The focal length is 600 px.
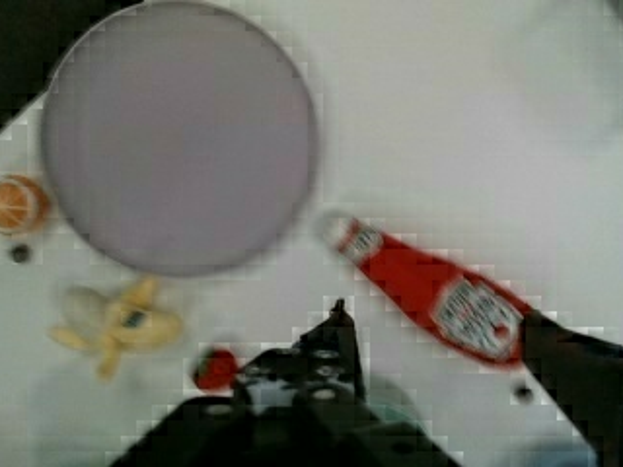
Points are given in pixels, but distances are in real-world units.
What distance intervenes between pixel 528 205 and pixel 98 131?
1.351 feet

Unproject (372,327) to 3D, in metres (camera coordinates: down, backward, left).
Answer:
(0.090, -0.569, -0.058)

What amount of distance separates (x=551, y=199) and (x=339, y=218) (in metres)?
0.20

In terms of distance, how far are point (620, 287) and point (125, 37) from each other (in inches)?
20.54

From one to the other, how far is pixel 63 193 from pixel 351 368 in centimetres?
49.7

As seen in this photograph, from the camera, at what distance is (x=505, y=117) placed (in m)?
0.57

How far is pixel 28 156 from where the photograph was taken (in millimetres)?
571

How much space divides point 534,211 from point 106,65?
42.5cm

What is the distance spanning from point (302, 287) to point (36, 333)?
0.823 ft

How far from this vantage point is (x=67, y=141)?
1.834 feet

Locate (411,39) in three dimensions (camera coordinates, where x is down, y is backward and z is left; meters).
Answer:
(-0.187, -0.576, -0.097)

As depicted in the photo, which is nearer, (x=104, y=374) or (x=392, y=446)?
(x=392, y=446)

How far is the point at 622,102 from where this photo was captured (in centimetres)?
57.6

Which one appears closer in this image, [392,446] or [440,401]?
[392,446]

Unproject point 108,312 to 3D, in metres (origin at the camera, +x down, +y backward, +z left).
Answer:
(0.073, -0.563, 0.188)

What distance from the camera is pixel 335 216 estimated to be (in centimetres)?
57.2

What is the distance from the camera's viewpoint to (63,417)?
1.851 ft

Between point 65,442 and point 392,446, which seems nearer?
point 392,446

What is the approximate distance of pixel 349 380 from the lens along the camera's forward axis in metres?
0.12

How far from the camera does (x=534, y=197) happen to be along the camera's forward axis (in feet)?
1.88

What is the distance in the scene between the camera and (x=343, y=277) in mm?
571
